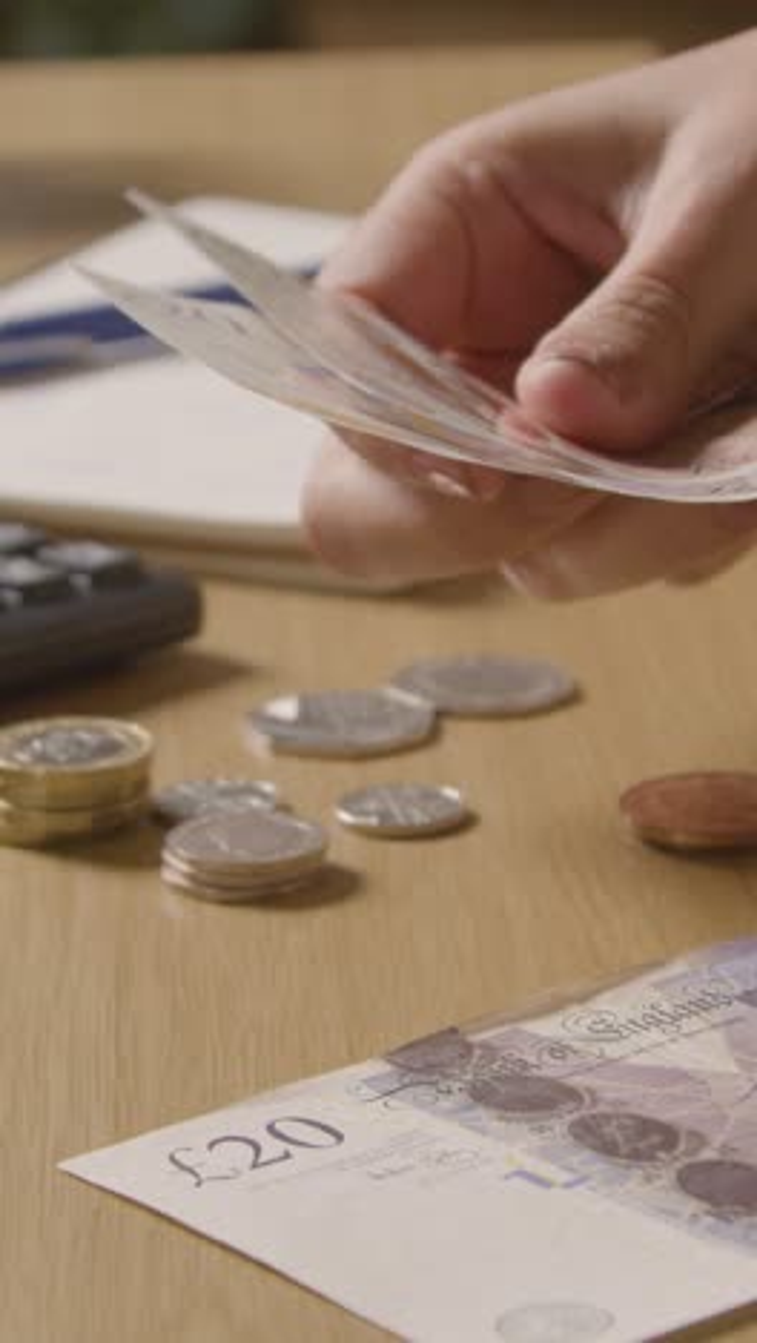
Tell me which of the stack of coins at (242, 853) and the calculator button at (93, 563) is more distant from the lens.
The calculator button
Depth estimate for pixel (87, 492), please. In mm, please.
770 millimeters
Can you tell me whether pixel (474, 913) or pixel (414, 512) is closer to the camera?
Pixel (474, 913)
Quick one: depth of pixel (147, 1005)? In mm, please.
544 millimeters
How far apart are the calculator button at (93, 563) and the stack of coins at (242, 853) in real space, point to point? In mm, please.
123 millimeters
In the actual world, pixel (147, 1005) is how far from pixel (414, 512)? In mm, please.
143 millimeters
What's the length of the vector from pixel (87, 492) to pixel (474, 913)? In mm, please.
217 millimeters
